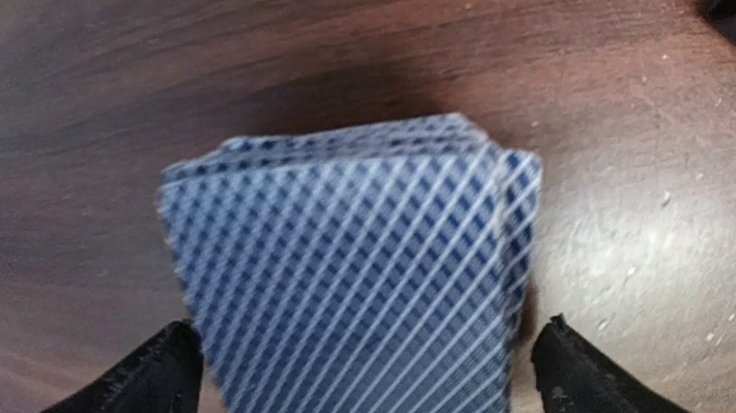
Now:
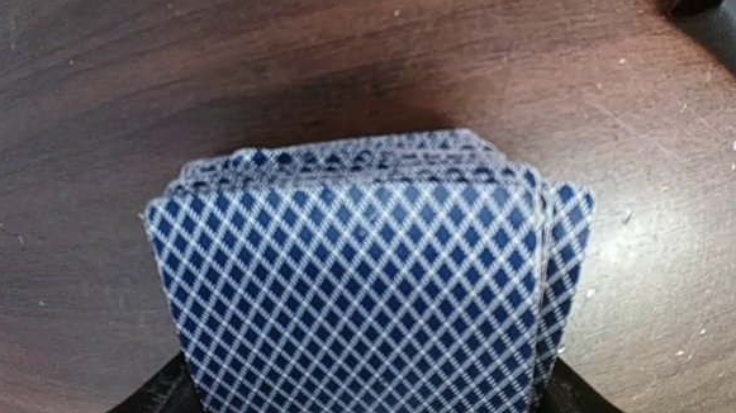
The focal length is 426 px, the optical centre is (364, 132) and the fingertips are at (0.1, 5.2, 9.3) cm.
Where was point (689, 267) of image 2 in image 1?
[721, 252]
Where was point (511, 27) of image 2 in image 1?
[568, 22]
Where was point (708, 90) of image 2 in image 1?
out of view
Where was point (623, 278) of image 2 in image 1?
[661, 258]
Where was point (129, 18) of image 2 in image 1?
[213, 1]
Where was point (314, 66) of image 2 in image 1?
[394, 51]
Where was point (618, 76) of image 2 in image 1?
[661, 70]
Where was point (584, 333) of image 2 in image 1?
[624, 310]
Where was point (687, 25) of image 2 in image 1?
[722, 27]
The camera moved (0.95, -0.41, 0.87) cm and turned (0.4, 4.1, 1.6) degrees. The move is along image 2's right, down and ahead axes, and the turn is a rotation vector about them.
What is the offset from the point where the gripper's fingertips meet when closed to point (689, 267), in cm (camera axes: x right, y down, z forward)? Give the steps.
Match in image 1: (721, 252)
Lens distortion: too large to triangulate
Depth by eye ≈ 9.1 cm
Right of the camera ≈ 9.1 cm
Down from the camera ≈ 3.8 cm
Offset = (right, down, depth) - fingertips = (9.1, 3.8, 9.1) - (0.1, 5.2, 9.3) = (9.0, -1.4, -0.2) cm
Would closing now pinch that exact spot? no
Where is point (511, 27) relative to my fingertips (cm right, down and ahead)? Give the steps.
Match in image 1: (568, 22)
Lens distortion: too large to triangulate
Depth by eye ≈ 8.5 cm
Right of the camera ≈ 3.1 cm
Down from the camera ≈ -2.2 cm
Offset = (right, down, depth) - fingertips = (3.1, -2.2, 8.5) - (0.1, 5.2, 9.3) = (3.0, -7.4, -0.8) cm
Would closing now pinch that exact spot? no
